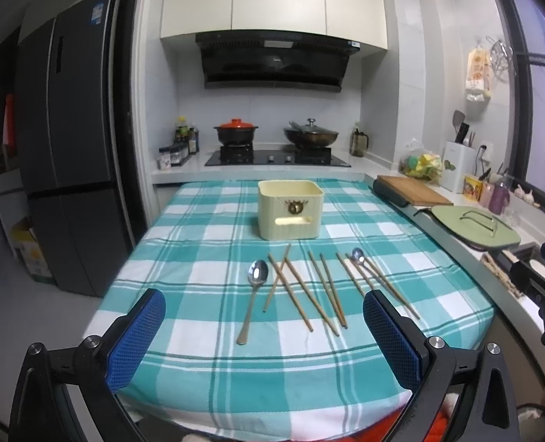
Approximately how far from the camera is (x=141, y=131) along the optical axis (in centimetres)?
85.4

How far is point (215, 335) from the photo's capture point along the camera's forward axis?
339mm

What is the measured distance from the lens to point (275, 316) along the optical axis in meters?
0.386

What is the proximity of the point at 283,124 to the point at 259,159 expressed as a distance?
459 mm

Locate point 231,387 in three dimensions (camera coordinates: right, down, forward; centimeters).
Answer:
(-5.3, 22.2, 25.4)

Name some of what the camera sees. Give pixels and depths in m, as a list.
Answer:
- big spoon (254, 296): 0.431 m
- wooden cutting board (412, 194): 0.764 m
- wooden chopsticks (305, 288): 0.447 m
- checked tablecloth (195, 246): 0.577 m
- smaller spoon (360, 258): 0.529 m
- yellow box (289, 210): 0.579 m

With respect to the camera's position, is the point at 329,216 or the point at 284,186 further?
the point at 329,216

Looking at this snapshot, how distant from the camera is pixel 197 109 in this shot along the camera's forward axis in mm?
1402

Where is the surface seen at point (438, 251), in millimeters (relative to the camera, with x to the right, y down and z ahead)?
(489, 88, 566)

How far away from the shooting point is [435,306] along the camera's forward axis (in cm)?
38.2

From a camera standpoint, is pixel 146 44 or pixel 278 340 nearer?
pixel 278 340

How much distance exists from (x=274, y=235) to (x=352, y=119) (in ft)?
4.338

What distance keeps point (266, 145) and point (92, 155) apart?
1086 mm

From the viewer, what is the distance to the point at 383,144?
1254mm

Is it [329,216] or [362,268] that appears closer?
[362,268]

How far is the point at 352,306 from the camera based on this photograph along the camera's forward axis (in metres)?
0.405

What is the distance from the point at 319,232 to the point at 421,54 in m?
1.236

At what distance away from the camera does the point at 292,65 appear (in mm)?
1199
